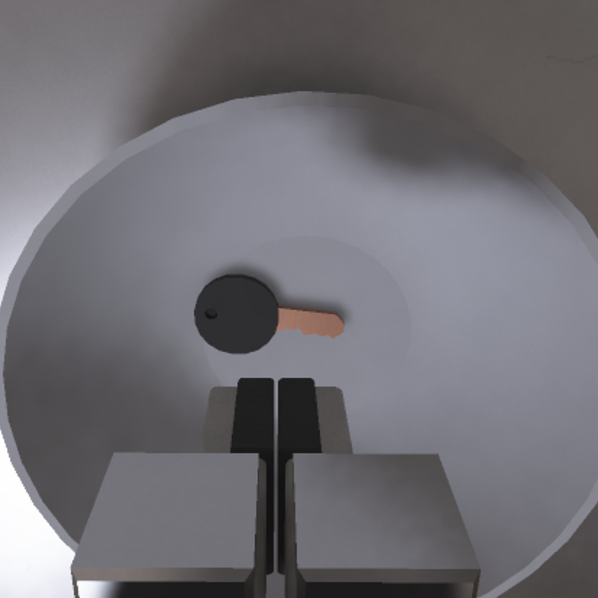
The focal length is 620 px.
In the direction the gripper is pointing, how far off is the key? About 73 mm, forward only.
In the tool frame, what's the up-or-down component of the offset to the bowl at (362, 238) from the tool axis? A correction of 15 mm up.
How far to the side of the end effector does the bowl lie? 26 mm right, approximately.
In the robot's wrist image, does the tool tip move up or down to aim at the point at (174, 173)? Go up to aim at the point at (174, 173).
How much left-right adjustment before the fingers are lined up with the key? 7 mm left, roughly.
